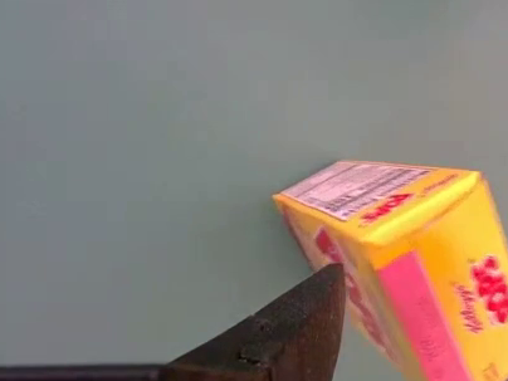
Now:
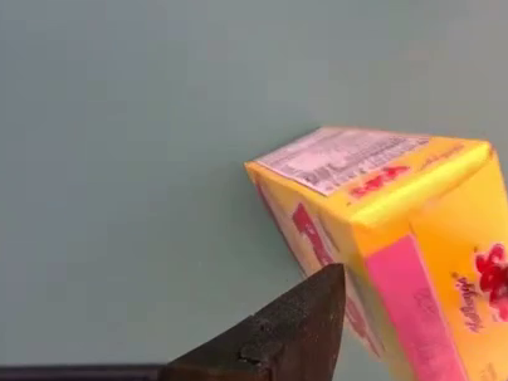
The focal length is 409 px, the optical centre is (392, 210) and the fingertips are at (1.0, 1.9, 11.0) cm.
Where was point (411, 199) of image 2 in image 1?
[413, 221]
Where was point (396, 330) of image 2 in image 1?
[405, 333]
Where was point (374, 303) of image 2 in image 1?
[386, 312]
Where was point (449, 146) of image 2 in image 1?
[445, 175]
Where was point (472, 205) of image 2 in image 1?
[465, 224]
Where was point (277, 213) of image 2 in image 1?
[301, 237]
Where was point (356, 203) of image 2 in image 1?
[368, 226]
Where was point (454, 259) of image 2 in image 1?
[452, 270]
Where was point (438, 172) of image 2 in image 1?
[435, 198]
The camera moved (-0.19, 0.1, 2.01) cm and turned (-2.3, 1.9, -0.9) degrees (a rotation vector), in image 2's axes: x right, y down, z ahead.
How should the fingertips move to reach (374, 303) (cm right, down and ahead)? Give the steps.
Match in image 1: (386, 312)
Lens distortion: small
Without the rotation = (386, 312) rotated by (2.3, -1.9, 0.9) degrees = (371, 295)
Shift in y = 295 − 303 = -8 px, too small to triangulate
Estimated depth ≈ 10.1 cm
Right of the camera = (x − centre x) × depth / focal length = (374 − 392) × 10.1 / 409 = -0.4 cm
Down from the camera = (y − centre y) × depth / focal length = (303 − 210) × 10.1 / 409 = 2.3 cm
From the fingertips = (right, down, depth) − fingertips = (-0.4, 2.3, 10.1) − (1.0, 1.9, 11.0) = (-1.4, 0.4, -0.9) cm
Between the fingers? yes
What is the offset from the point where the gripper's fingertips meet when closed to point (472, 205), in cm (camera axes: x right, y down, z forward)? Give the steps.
Match in image 1: (465, 224)
Lens distortion: small
Without the rotation = (465, 224) rotated by (2.3, -1.9, 0.9) degrees = (451, 209)
Shift in x = 451 − 472 = -21 px
Pixels from centre = 451 − 392 = 59 px
Depth = (focal length × move right − pixels from centre × move ahead) / shift = (409 × (-0.19) − 59 × 2.01) / (-21) = (-77.71 − 118.59) / (-21) = -196.3 / (-21) = 9.3 cm
Right of the camera = (x − centre x) × depth / focal length = (472 − 392) × 9.3 / 409 = 1.8 cm
Down from the camera = (y − centre y) × depth / focal length = (205 − 210) × 9.3 / 409 = -0.1 cm
From the fingertips = (right, down, depth) − fingertips = (1.8, -0.1, 9.3) − (1.0, 1.9, 11.0) = (0.8, -2.0, -1.7) cm
Between the fingers? no
